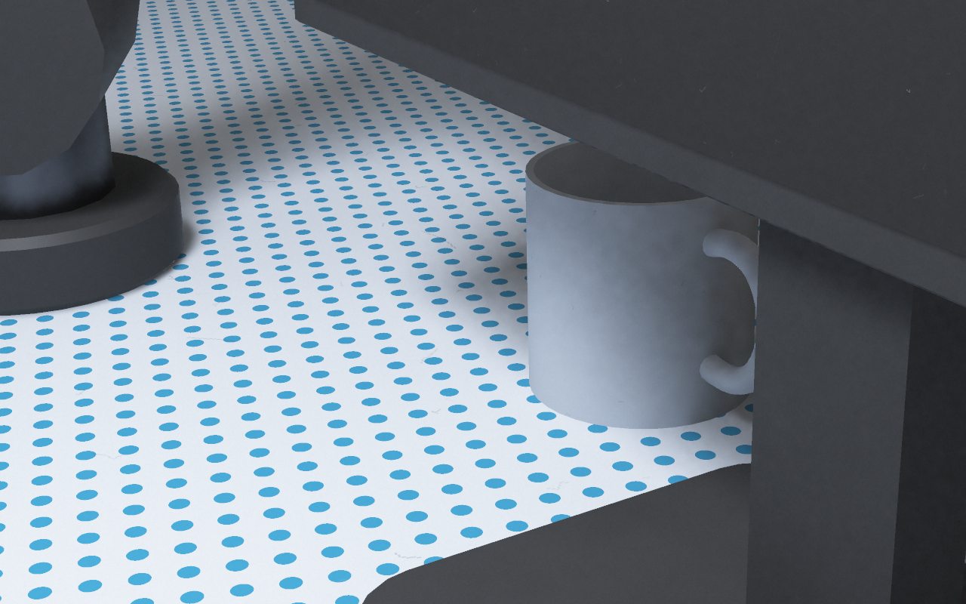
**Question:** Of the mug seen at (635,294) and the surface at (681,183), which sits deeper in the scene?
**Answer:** The mug seen at (635,294).

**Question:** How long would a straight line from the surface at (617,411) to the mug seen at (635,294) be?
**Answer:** ~4.7 cm.

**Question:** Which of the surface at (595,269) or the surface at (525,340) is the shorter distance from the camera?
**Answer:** The surface at (595,269).

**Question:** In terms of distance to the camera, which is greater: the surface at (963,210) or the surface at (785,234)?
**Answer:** The surface at (785,234).

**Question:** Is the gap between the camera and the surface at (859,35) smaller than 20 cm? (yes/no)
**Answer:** No.

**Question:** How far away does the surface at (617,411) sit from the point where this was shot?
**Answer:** ~61.9 cm.

